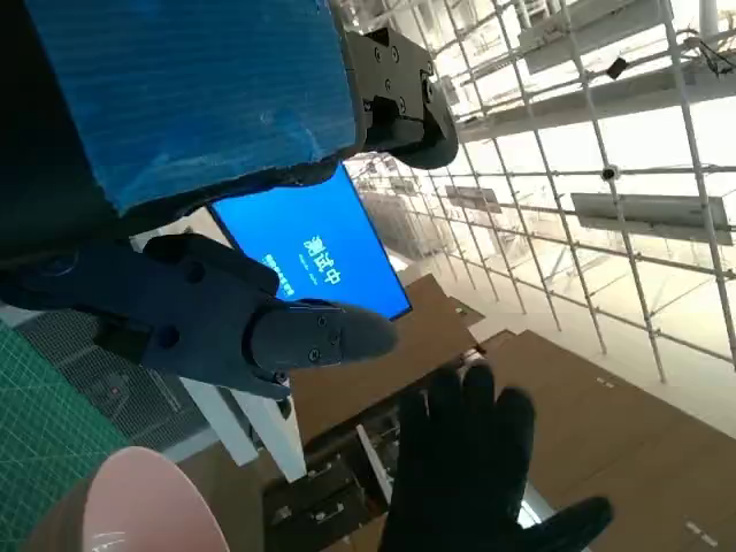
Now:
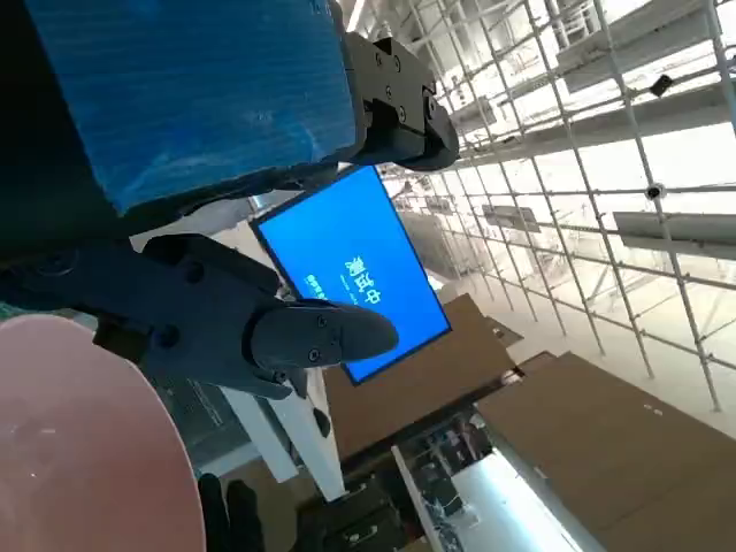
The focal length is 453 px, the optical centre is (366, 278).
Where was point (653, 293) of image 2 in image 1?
[607, 272]
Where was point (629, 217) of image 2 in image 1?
[586, 199]
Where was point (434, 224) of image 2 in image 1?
[398, 205]
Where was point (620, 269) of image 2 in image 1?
[577, 249]
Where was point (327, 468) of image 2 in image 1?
[289, 451]
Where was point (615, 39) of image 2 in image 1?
[574, 21]
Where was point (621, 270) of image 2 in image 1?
[578, 250]
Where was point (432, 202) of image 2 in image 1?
[397, 183]
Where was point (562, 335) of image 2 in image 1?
[522, 313]
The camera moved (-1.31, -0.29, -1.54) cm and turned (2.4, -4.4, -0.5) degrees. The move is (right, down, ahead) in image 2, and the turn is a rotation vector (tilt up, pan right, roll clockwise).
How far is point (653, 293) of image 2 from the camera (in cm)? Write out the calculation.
Match in image 1: (607, 272)
Lens distortion: small
With the camera's turn undone = (607, 272) rotated by (-2.4, 4.4, 0.5) degrees = (654, 294)
Shift in x = 654 - 653 = 1 px, too small to triangulate
Depth by eye ~ 360.7 cm
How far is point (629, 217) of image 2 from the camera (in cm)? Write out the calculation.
Match in image 1: (586, 199)
Lens distortion: small
With the camera's turn undone = (586, 199) rotated by (-2.4, 4.4, 0.5) degrees = (630, 218)
Shift in x = 630 - 629 = 1 px, too small to triangulate
Depth by eye ~ 346.5 cm
